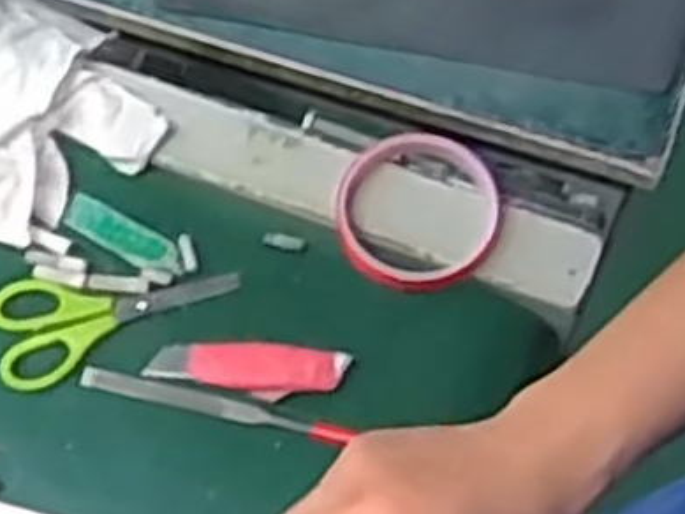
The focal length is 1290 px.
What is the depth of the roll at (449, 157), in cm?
68.2
